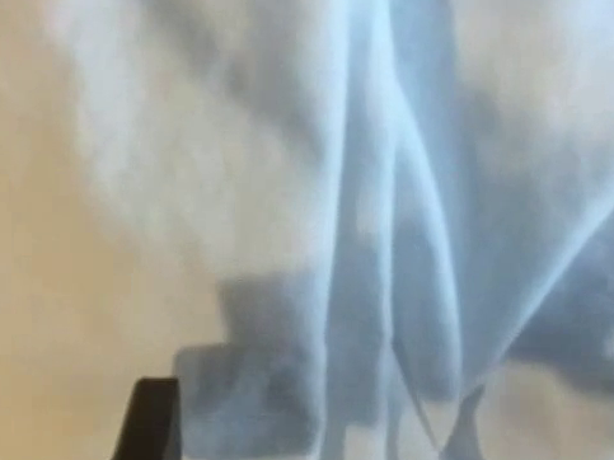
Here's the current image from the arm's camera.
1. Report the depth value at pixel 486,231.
about 168 millimetres
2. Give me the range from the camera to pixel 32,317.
about 182 millimetres
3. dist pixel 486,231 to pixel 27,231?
about 86 millimetres
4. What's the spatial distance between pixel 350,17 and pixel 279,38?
about 12 millimetres
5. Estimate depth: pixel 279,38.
about 160 millimetres
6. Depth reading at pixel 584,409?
about 177 millimetres
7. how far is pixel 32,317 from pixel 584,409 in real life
about 108 millimetres
